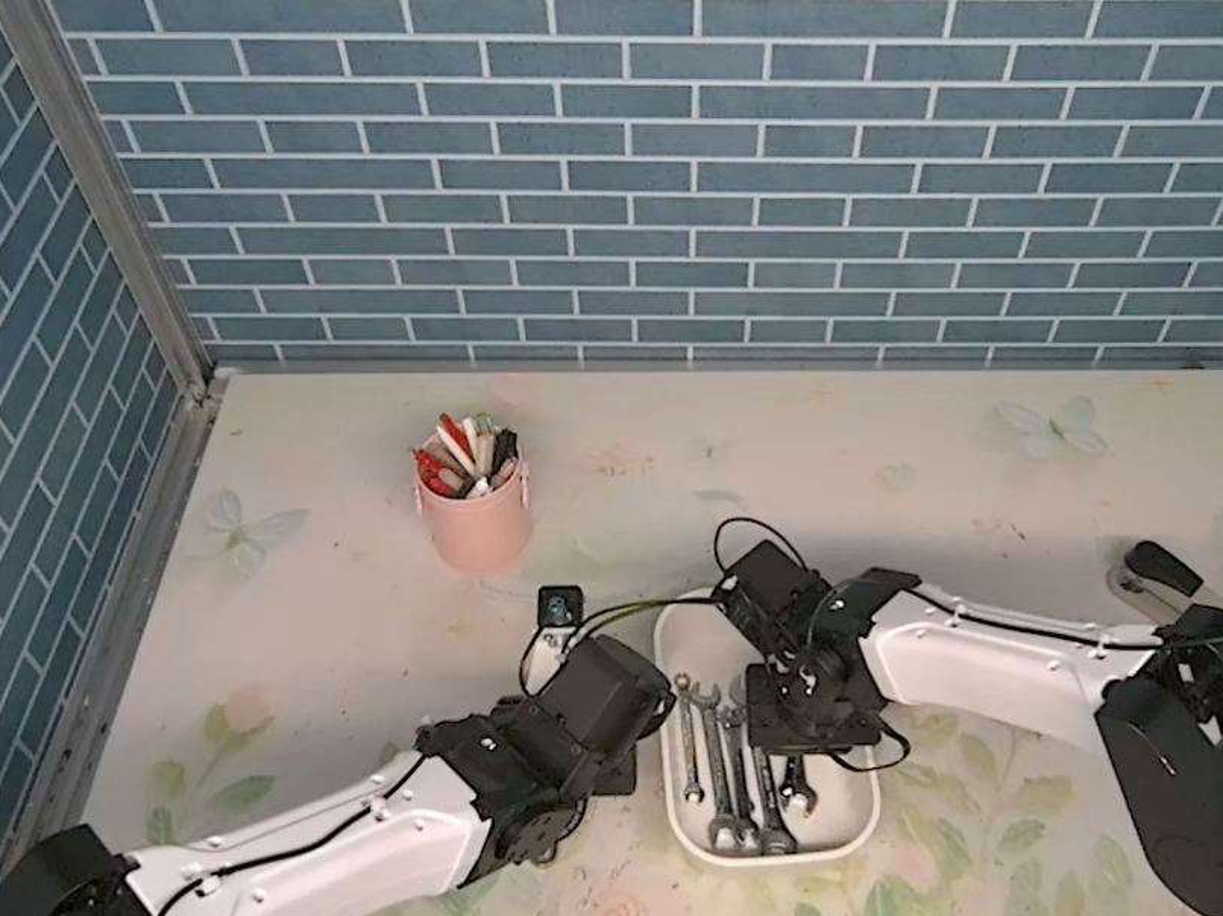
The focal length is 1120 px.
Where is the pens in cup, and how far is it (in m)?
(471, 455), 1.032 m
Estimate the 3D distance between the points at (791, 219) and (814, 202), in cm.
2.8
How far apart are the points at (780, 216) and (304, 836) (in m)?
0.78
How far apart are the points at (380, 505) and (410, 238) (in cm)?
27.2
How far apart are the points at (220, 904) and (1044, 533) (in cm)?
85.3
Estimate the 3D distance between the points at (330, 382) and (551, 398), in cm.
24.9
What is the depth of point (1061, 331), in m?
1.24
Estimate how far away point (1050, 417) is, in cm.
119.6
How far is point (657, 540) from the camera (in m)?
1.09
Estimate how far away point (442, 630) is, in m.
1.03
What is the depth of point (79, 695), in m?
1.03
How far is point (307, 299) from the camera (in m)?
1.20
